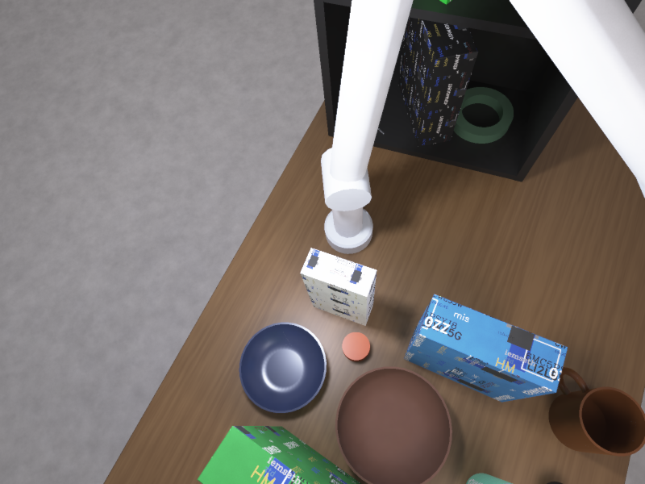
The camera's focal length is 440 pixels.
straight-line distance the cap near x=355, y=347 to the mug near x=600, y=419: 0.371 m
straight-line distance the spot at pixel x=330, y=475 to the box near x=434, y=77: 0.574 m
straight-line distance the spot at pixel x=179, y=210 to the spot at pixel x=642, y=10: 2.109 m
